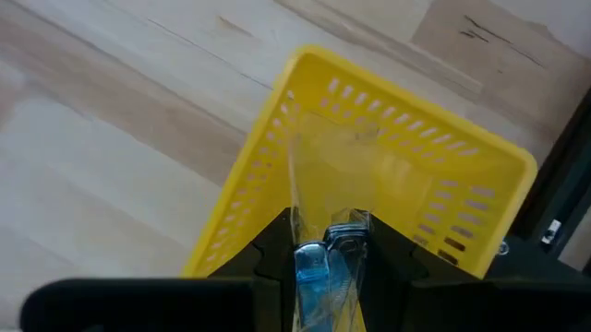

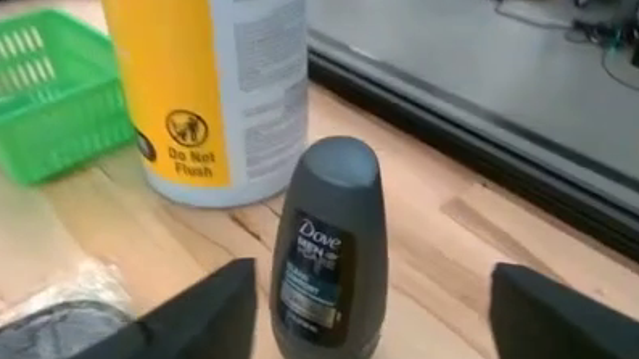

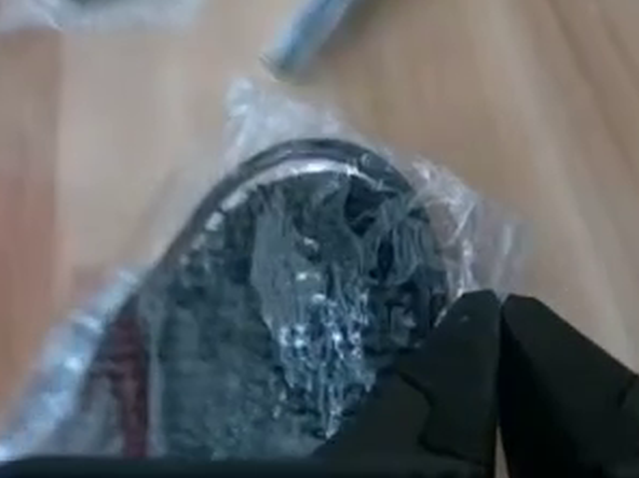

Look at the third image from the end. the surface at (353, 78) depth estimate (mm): 124
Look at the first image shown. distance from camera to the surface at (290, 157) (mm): 169
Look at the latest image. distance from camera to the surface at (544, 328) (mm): 87
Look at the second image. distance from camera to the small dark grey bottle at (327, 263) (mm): 183
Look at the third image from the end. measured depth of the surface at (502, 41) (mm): 177
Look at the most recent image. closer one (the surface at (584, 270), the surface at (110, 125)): surface at (584, 270)
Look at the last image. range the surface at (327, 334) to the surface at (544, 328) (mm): 58
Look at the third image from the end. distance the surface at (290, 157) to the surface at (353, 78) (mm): 61
